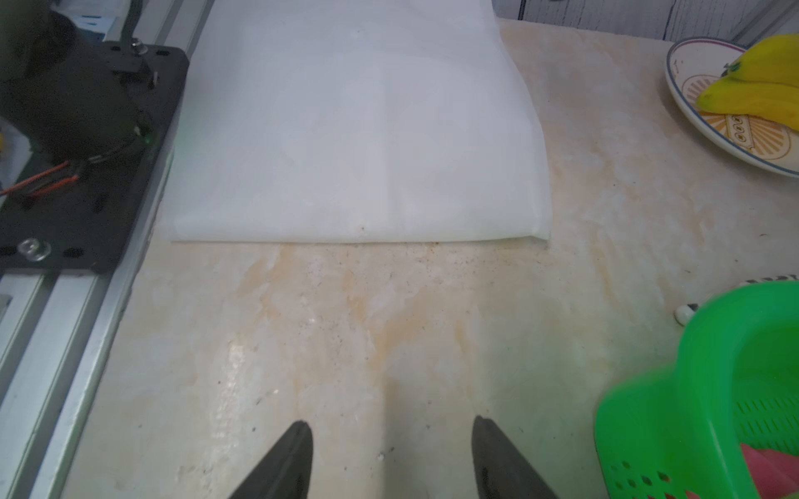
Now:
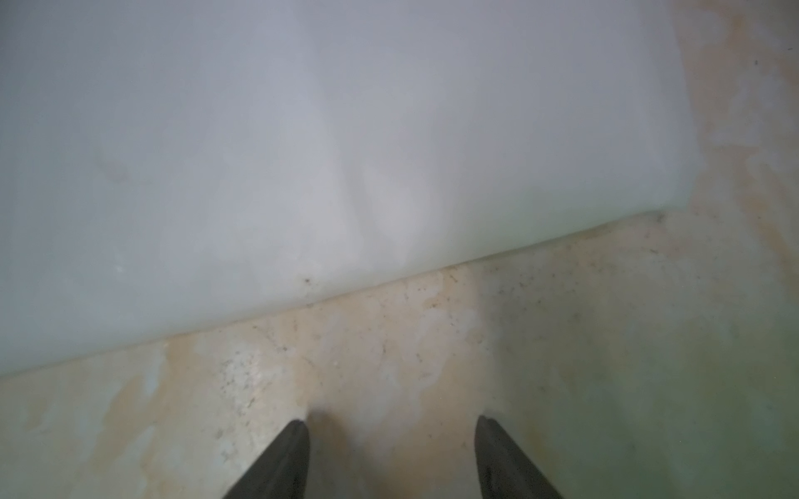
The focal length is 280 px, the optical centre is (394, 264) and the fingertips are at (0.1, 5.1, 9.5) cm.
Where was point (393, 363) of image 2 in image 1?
[394, 282]
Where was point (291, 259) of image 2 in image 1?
[357, 216]
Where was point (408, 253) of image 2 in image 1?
[413, 227]
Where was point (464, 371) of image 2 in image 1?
[429, 294]
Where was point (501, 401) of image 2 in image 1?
[445, 312]
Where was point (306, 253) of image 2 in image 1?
[365, 215]
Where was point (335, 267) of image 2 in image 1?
[377, 225]
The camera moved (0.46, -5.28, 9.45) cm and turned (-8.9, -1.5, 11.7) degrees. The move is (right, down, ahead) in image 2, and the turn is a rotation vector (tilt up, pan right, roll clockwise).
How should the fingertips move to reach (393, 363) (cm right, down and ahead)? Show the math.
Same point in image 1: (394, 282)
Lens distortion: small
Corrected for the turn = (394, 282) rotated by (8.9, 1.5, -11.7) degrees = (401, 238)
Disparity in y = 238 - 363 = -125 px
Pixels from centre = 238 - 264 = -26 px
Depth = (focal length * move down - pixels from centre * move ahead) / disparity = (280 * (-5.28) - (-26) * 9.45) / (-125) = (-1478.4 - (-245.7)) / (-125) = -1232.7 / (-125) = 9.9 cm
Right of the camera ~ 0.0 cm
Down from the camera ~ 3.2 cm
Offset = (right, down, depth) - fingertips = (0.0, 3.2, 9.9) - (0.1, 5.1, 9.5) = (-0.1, -1.9, 0.4) cm
Would the fingertips close on that exact spot? maybe
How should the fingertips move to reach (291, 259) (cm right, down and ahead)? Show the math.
Same point in image 1: (357, 216)
Lens distortion: small, but non-square pixels can throw off triangulation
Estimated depth ~ 10.3 cm
Right of the camera = (x - centre x) * depth / focal length = (291 - 394) * 10.3 / 280 = -3.8 cm
Down from the camera = (y - centre y) * depth / focal length = (259 - 264) * 10.3 / 280 = -0.2 cm
Offset = (right, down, depth) - fingertips = (-3.8, -0.2, 10.3) - (0.1, 5.1, 9.5) = (-3.9, -5.3, 0.8) cm
Would the fingertips close on that exact spot? no
